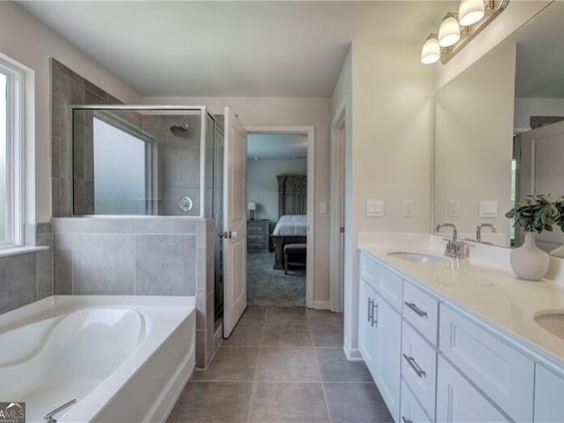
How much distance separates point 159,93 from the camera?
2.96m

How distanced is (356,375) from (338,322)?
828 millimetres

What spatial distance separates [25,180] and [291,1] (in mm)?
2035

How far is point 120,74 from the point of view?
254 centimetres

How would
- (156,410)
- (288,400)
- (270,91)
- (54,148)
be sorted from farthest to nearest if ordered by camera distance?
(270,91), (54,148), (288,400), (156,410)

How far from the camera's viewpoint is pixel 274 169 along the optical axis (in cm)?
736

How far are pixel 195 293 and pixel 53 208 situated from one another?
118cm

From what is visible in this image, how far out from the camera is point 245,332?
8.04 feet

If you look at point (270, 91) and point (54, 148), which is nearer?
point (54, 148)

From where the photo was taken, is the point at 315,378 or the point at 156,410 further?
the point at 315,378

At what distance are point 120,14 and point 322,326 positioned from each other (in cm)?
289

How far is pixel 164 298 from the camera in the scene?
6.41 ft

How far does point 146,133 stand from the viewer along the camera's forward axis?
244cm

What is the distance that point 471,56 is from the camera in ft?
5.53

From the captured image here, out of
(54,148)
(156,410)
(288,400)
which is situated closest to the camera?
(156,410)

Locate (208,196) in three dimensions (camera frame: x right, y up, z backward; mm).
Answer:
(-630, 132, -2308)

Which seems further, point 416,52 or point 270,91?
point 270,91

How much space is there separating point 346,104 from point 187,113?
1303 mm

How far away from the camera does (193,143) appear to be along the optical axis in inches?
91.9

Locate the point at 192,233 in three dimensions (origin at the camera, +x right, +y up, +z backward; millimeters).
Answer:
(-645, -161, -1942)

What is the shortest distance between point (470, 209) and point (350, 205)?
747 mm

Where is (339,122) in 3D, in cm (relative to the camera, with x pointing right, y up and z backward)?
(55, 85, -257)

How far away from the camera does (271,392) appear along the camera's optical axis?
168cm
